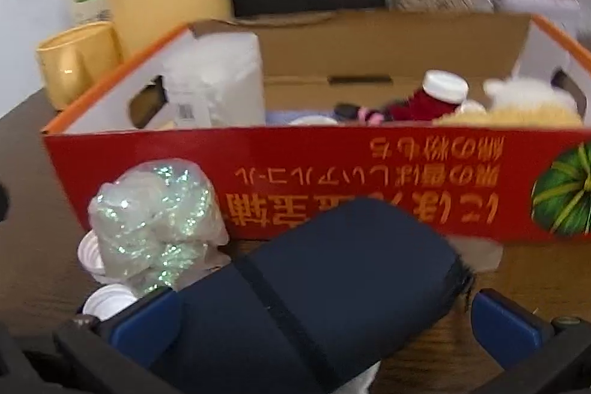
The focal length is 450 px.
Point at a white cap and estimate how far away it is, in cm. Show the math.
Position in the image: (445, 87)
Edges: (423, 79), (467, 94)
Size in the image = √((467 - 423)² + (94 - 79)²) = 46 px
Physical size ≈ 3.0 cm
Distance from the camera = focal length × physical size / size in the image = 450 × 3.0 / 46 = 29.3 cm
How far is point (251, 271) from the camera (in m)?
0.162
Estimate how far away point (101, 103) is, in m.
0.263
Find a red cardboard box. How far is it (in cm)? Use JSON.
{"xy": [501, 184], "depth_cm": 19.6}
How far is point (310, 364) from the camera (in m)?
0.133
